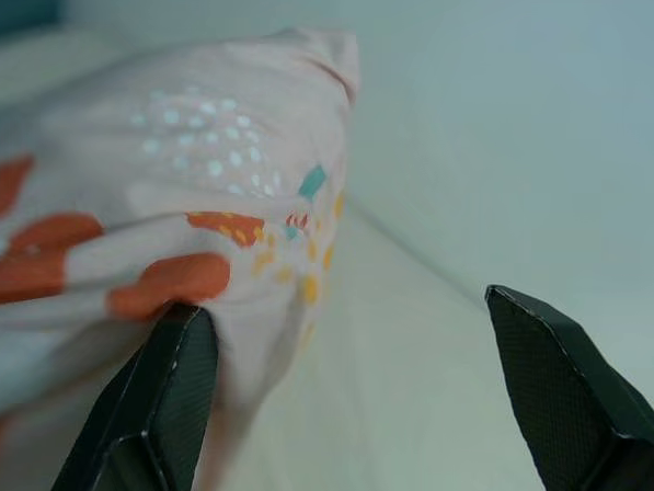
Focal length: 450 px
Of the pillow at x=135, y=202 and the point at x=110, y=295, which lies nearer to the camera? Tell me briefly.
The point at x=110, y=295, it seems.
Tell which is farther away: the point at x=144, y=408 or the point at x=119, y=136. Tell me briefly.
It's the point at x=119, y=136.
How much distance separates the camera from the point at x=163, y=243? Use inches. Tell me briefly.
Somewhere near 4.3 inches.
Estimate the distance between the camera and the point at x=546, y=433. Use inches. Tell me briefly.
Roughly 3.4 inches.
